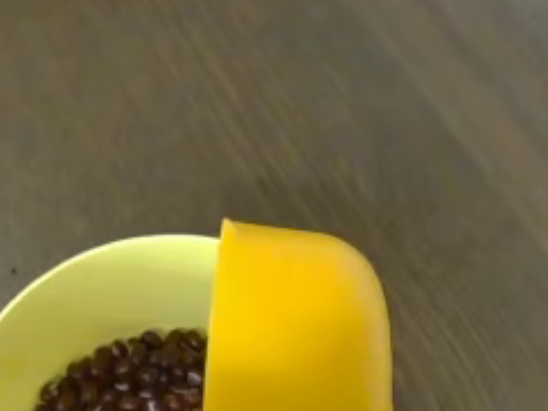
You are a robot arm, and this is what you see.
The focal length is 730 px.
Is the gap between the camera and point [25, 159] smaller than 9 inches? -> No
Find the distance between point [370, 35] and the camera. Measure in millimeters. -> Looks like 398 millimeters.
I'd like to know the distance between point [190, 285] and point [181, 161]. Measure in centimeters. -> Best guess: 11.9 centimeters.
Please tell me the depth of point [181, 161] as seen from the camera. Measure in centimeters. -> I'd estimate 34.1 centimeters.
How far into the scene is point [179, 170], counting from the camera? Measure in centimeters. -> It's roughly 33.8 centimeters from the lens.
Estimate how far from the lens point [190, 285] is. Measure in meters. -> Looks like 0.232 meters.
